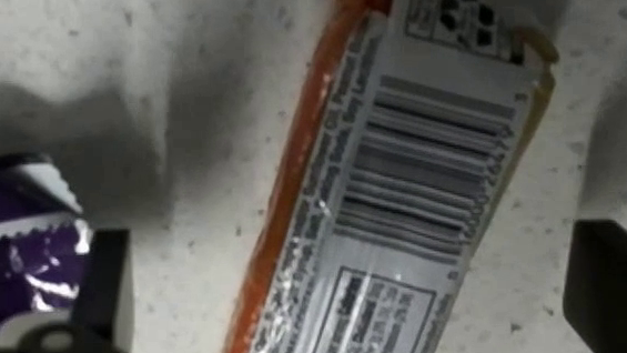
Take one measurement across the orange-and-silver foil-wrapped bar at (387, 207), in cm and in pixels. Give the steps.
Real size ~ 4.0 cm
Opposite edges: (276, 175), (483, 235)
Size in pixels = sqrt((483 - 276)**2 + (235 - 175)**2) = 216 px
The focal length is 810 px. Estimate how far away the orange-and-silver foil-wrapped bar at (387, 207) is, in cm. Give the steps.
Depth = focal length * real size / size in pixels = 810 * 4.0 / 216 = 15.0 cm
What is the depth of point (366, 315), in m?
0.159
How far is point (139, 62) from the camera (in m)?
0.174
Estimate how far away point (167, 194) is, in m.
0.183
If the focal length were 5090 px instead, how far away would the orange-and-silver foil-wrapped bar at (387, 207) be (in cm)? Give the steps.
Depth = focal length * real size / size in pixels = 5090 * 4.0 / 216 = 94.3 cm
